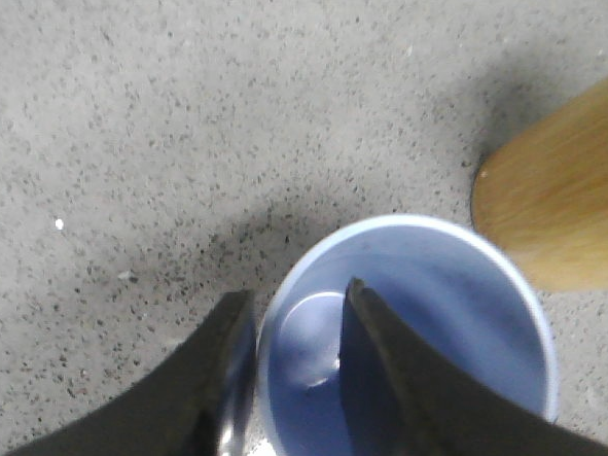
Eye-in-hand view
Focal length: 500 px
Given 20 cm, is the spot at pixel x=362, y=366 nearer the camera than that? Answer yes or no.
yes
How far from the camera would you say the spot at pixel x=291, y=57 is (cm)?
25.4 cm
distance from camera to the spot at pixel x=588, y=170 (cm)?
17.2 cm
From the viewpoint of this shot, is the spot at pixel x=562, y=20 under 67 cm away? Answer yes or no.
yes
Could you estimate how far the spot at pixel x=484, y=293 is from the camera (cm)?
14.7 cm
Estimate depth: the spot at pixel x=260, y=150. I need it in cm.
24.3 cm
need distance the spot at pixel x=212, y=24 to the spot at pixel x=291, y=57
I need it in cm.
4.3 cm
Estimate the camera's range to the spot at pixel x=212, y=24. I need it in cm.
25.1 cm
